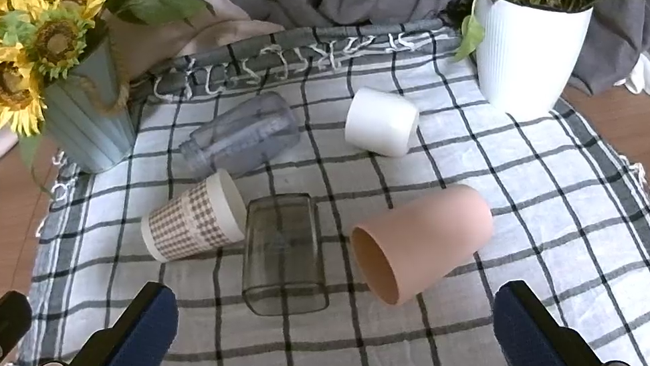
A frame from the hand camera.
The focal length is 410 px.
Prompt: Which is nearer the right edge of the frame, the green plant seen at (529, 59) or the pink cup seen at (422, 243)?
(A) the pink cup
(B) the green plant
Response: B

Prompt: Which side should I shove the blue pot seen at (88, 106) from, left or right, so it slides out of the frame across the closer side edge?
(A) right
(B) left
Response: A

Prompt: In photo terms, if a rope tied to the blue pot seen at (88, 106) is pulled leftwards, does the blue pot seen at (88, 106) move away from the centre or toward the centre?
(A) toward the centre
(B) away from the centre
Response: B

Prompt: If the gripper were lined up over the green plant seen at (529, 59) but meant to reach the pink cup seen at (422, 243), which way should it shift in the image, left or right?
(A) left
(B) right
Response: A

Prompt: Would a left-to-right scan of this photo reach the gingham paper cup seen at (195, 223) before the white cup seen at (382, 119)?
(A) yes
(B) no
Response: A

